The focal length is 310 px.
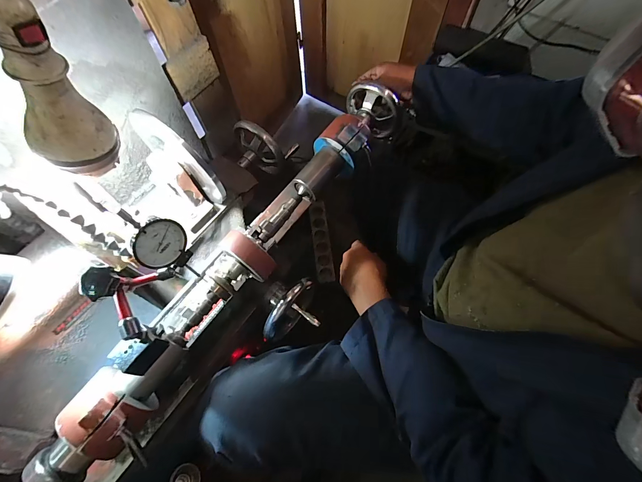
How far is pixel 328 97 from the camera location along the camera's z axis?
4.900 feet

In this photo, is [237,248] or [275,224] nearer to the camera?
[237,248]

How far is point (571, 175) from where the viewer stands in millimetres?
256

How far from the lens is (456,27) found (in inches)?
35.37

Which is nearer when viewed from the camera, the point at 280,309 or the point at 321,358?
the point at 321,358

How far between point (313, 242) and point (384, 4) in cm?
84.4

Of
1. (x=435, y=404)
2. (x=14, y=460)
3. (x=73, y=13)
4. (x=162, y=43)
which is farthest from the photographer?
(x=162, y=43)

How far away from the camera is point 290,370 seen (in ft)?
1.422

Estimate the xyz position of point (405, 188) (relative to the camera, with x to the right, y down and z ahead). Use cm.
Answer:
(31.7, -19.7, 117.2)

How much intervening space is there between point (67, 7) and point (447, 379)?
0.778m

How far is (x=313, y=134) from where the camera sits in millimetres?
1537

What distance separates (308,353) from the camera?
472 mm

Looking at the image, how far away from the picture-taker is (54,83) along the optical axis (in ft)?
0.864

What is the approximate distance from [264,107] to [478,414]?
53.27 inches

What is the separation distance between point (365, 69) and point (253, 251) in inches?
47.90

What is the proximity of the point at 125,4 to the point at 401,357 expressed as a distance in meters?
0.747

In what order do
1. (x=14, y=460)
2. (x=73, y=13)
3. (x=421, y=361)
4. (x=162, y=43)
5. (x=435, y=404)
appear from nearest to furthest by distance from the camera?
1. (x=435, y=404)
2. (x=421, y=361)
3. (x=14, y=460)
4. (x=73, y=13)
5. (x=162, y=43)

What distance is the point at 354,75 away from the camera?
1367 mm

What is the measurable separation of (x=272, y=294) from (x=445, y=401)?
0.312 m

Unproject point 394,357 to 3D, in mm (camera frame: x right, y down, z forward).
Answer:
(100, 157, 419)

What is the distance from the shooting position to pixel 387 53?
4.087ft

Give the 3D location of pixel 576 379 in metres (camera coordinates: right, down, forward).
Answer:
(0.161, 0.088, 0.197)

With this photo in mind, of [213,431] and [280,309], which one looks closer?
[213,431]
